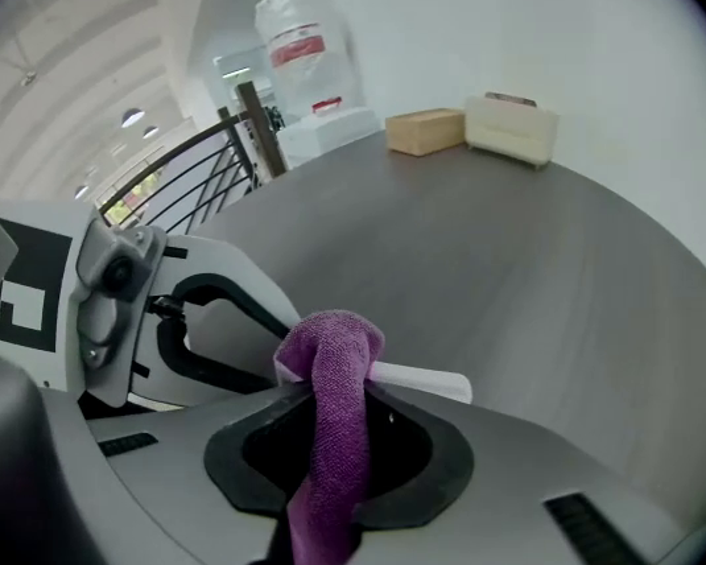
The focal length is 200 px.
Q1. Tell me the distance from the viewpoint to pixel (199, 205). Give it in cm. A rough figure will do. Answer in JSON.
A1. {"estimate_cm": 199}

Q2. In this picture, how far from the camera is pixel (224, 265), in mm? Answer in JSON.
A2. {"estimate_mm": 101}

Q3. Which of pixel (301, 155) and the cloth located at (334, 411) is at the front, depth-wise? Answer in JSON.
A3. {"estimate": "cloth located at (334, 411)"}

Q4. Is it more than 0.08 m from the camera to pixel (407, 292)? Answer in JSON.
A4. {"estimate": true}

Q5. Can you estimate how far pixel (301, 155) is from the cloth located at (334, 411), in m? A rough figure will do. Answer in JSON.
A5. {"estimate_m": 0.78}

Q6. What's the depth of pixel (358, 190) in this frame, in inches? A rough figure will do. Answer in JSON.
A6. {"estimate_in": 14}

